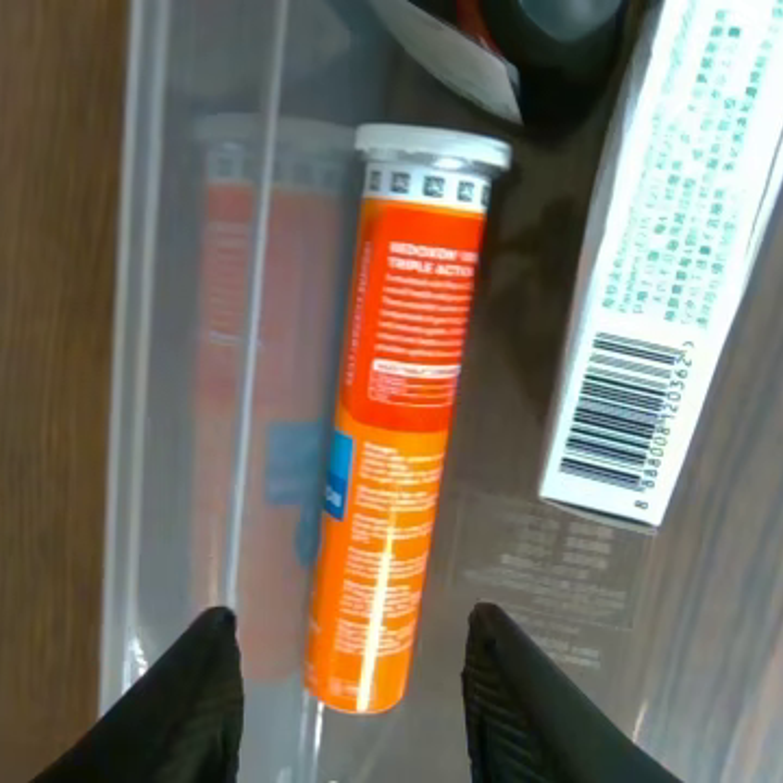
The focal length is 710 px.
How far would my fingertips travel in a straight line to get to the orange tube?
roughly 6.8 cm

What's the offset between my fingertips and the barcode, per axis of my own frame?
right: 4.7 cm, up: 1.5 cm, forward: 3.8 cm

